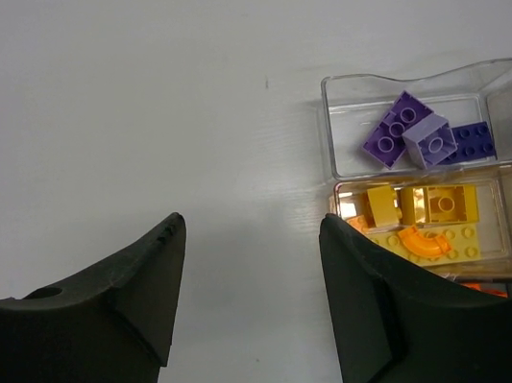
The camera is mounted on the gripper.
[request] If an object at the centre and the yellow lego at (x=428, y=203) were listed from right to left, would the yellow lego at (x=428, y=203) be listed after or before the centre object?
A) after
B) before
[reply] B)
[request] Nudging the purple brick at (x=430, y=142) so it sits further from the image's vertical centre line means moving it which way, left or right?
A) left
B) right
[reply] B)
